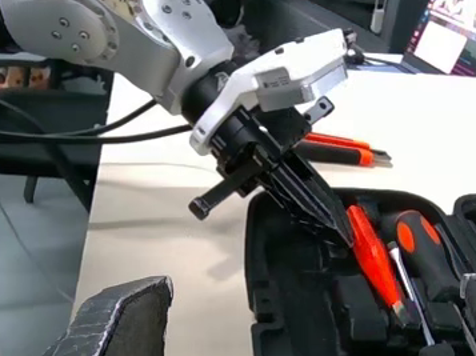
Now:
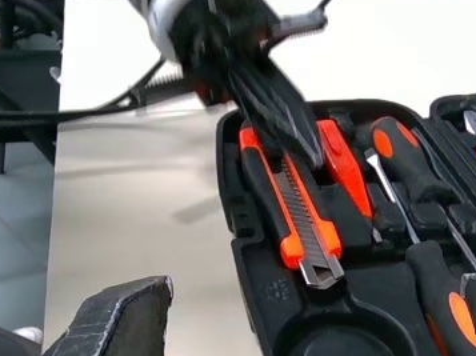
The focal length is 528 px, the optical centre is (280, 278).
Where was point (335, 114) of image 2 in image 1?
[363, 202]
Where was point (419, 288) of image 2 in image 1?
out of view
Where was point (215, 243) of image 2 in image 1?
[234, 320]
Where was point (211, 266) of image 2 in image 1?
[228, 343]
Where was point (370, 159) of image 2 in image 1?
[392, 252]
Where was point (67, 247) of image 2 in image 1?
hidden
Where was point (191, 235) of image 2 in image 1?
[212, 309]
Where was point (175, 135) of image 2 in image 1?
hidden
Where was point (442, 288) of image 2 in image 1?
out of view
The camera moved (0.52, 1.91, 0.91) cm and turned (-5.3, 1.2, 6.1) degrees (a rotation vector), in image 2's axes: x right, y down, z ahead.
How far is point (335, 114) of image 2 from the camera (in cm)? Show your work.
In image 1: (363, 202)
Lens distortion: small
Without the rotation = (363, 202) rotated by (5.3, -1.2, -6.1) degrees = (342, 144)
Shift in y = 144 − 114 = 30 px
Pixels from centre = 144 − 278 = -134 px
Depth = (focal length × move down − pixels from centre × move ahead) / shift = (528 × 1.91 − (-134) × 0.91) / 30 = (1008.48 − (-121.94)) / 30 = 1130.42 / 30 = 37.7 cm
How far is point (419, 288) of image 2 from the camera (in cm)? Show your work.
In image 1: out of view, so can't triangulate
Depth ≈ 25.8 cm
